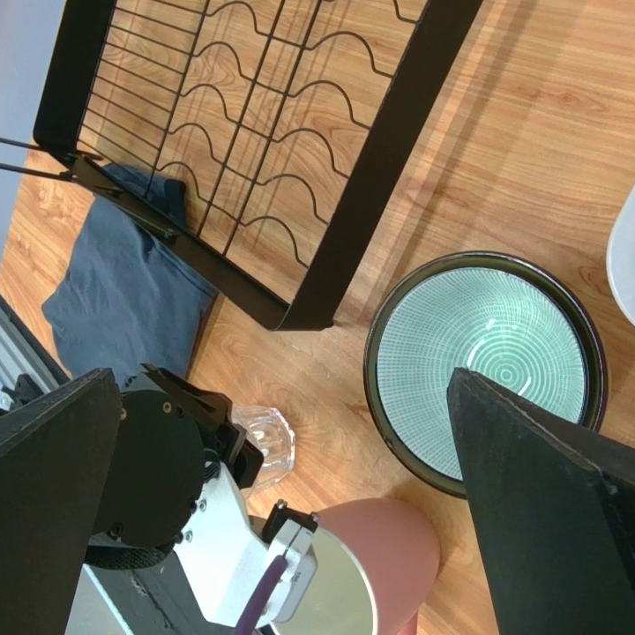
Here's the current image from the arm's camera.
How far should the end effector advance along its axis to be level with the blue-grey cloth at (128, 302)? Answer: 10.4 in
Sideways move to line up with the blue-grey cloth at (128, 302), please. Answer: left 5.7 in
